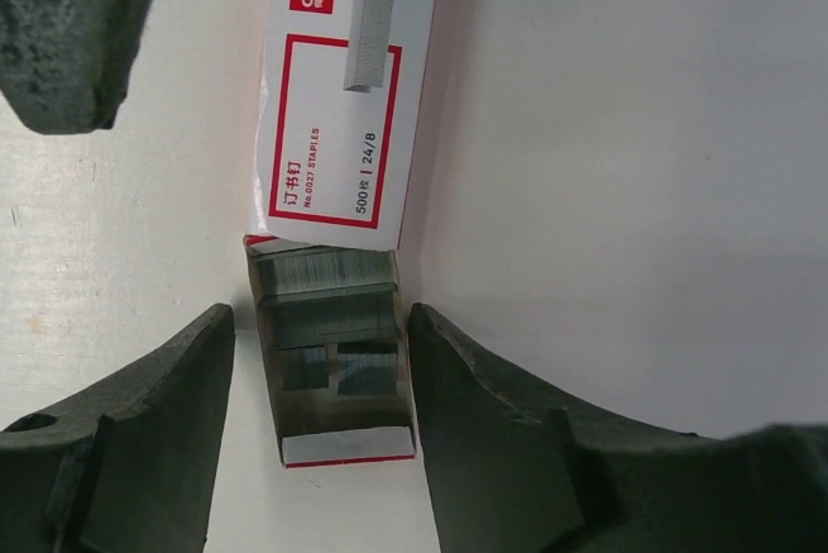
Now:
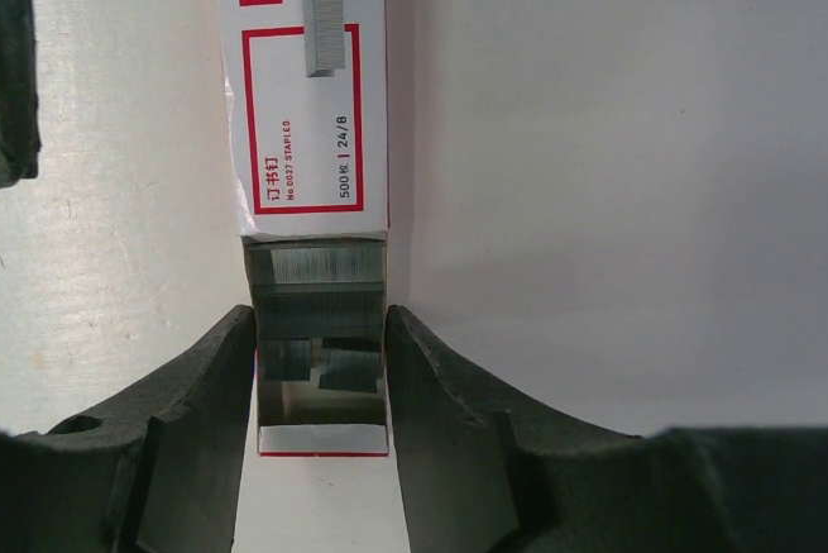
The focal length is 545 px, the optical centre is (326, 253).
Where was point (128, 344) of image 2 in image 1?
[132, 319]
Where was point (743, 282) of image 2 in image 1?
[746, 331]
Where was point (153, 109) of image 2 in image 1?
[198, 83]
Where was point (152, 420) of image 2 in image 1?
on the gripper
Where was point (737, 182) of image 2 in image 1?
[752, 233]
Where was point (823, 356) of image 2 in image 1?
[810, 411]
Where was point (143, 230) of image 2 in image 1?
[167, 204]
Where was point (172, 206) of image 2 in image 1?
[201, 183]
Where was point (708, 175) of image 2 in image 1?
[727, 222]
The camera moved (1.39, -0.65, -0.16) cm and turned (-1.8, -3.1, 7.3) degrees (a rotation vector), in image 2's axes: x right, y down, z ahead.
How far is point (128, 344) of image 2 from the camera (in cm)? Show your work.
Match in image 1: (132, 319)
Lens distortion: small
Corrected for the turn = (132, 319) rotated by (1.8, 3.1, -7.3) degrees = (174, 322)
Parallax in x = 174 - 128 = 46 px
Pixels from centre = 174 - 326 = -152 px
Depth = (focal length * move right - pixels from centre * move ahead) / parallax = (545 * 1.39 - (-152) * (-0.16)) / 46 = (757.55 - 24.32) / 46 = 733.23 / 46 = 15.9 cm
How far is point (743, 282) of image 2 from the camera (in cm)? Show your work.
Match in image 1: (746, 331)
Lens distortion: small
Corrected for the turn = (746, 331) rotated by (1.8, 3.1, -7.3) degrees = (800, 259)
Parallax in x = 800 - 743 = 57 px
Pixels from centre = 800 - 326 = 474 px
Depth = (focal length * move right - pixels from centre * move ahead) / parallax = (545 * 1.39 - 474 * (-0.16)) / 57 = (757.55 - (-75.84)) / 57 = 833.39 / 57 = 14.6 cm
